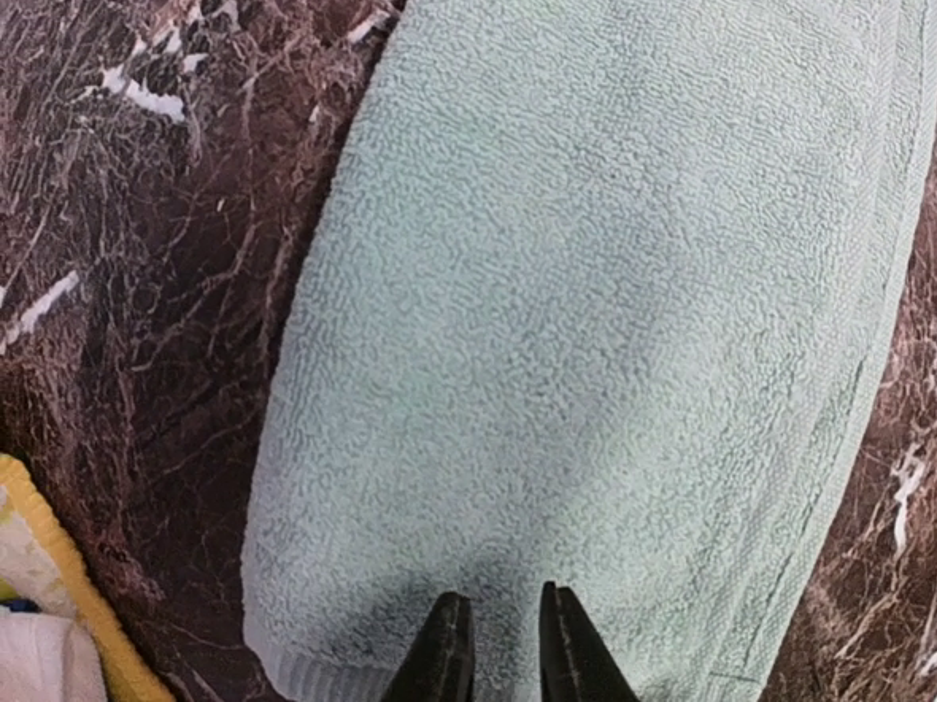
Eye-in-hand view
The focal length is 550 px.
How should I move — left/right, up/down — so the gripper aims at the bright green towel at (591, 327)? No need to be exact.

Right 2 cm; up 4 cm

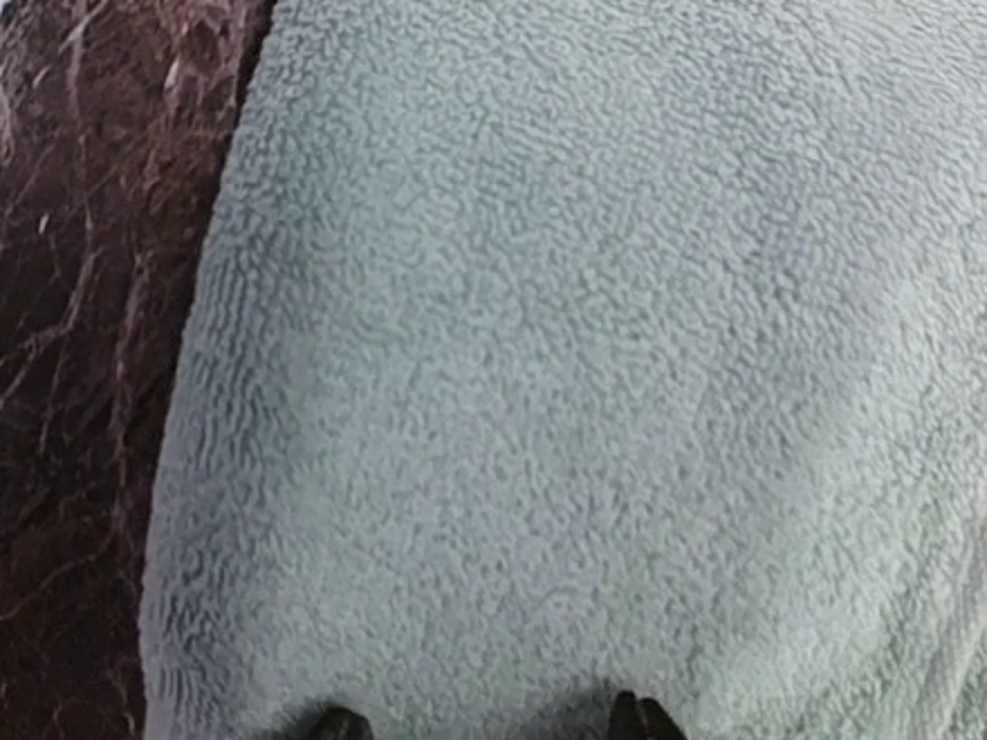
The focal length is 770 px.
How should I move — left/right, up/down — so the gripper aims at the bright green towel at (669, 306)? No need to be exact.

Right 2 cm; up 5 cm

